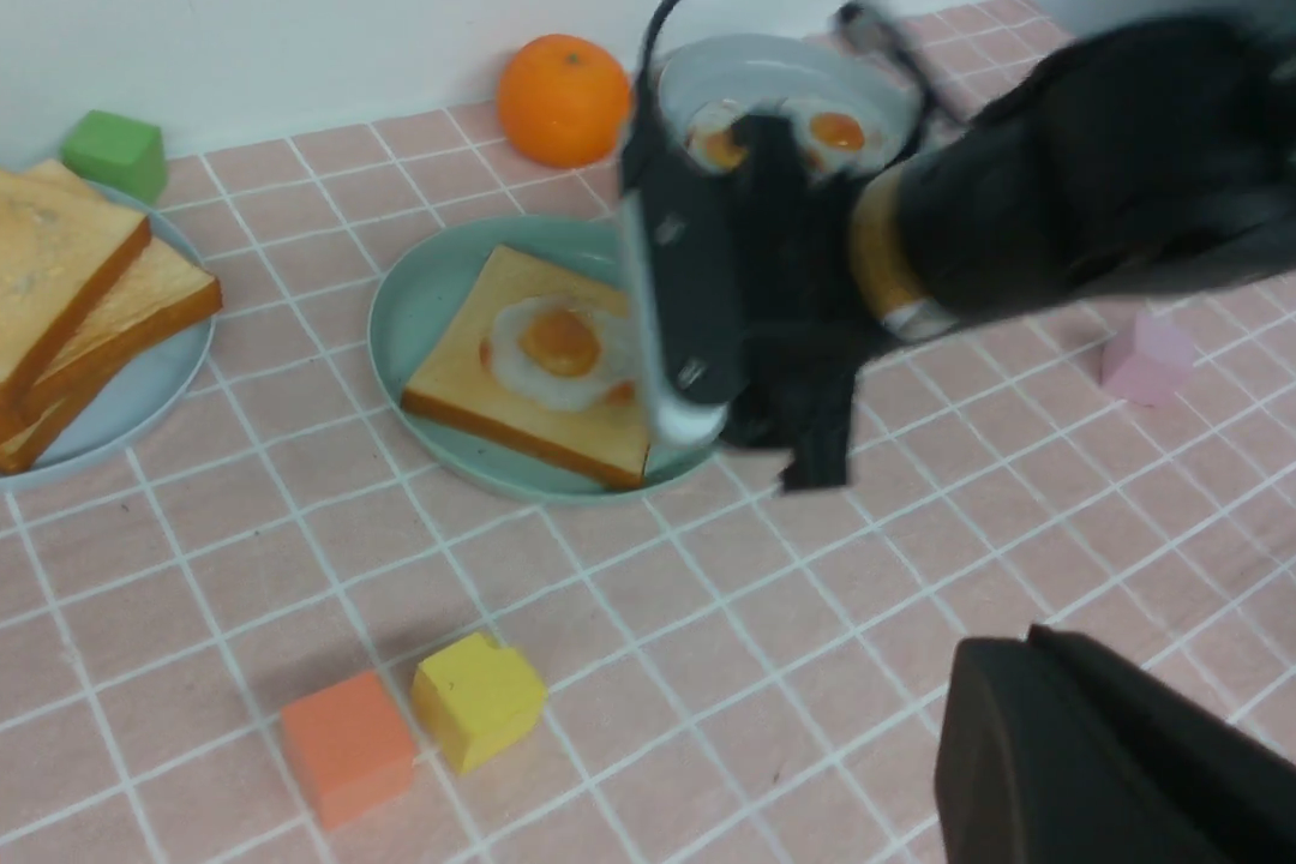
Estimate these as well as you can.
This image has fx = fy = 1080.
What's the actual width across the orange block at (348, 745)? Answer in a sentence.
Measured across, the orange block at (348, 745) comes to 40 mm.
So which is further, the pink block at (1149, 352) or the orange block at (348, 745)? Answer in a sentence.
Seen from the camera, of the pink block at (1149, 352) and the orange block at (348, 745) the further one is the pink block.
